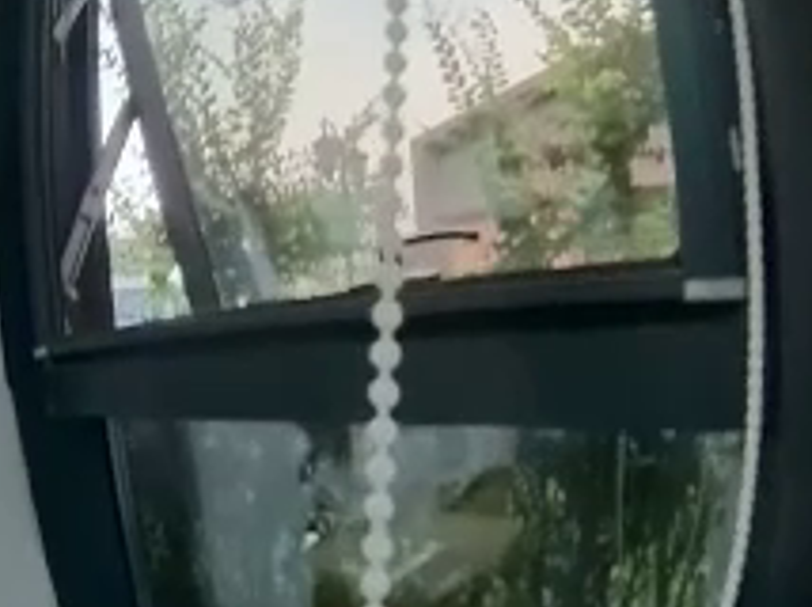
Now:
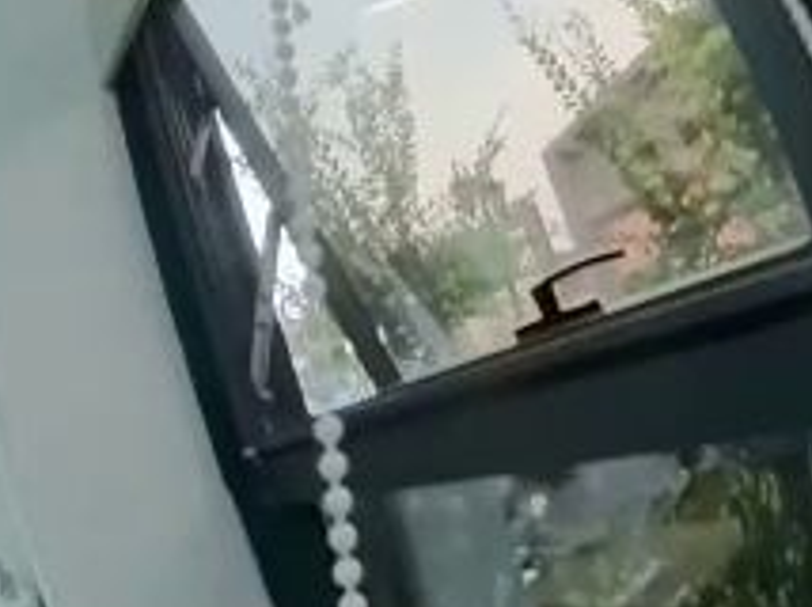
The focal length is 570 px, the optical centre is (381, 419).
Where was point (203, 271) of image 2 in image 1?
[36, 144]
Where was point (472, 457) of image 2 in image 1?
[282, 400]
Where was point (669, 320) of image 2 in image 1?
[517, 297]
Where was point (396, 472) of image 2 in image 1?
[197, 402]
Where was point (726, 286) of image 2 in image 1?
[580, 278]
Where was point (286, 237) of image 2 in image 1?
[136, 132]
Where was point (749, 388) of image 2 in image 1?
[573, 385]
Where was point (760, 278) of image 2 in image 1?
[616, 278]
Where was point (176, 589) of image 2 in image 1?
out of view
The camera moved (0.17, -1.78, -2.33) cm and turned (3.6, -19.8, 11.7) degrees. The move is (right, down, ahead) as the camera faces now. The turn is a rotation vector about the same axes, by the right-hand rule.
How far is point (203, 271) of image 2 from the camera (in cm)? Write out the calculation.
Match in image 1: (36, 144)
Lens distortion: too large to triangulate
Depth ≈ 74.8 cm
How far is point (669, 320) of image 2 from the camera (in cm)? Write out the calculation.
Match in image 1: (517, 297)
Lens distortion: too large to triangulate
Depth ≈ 32.0 cm
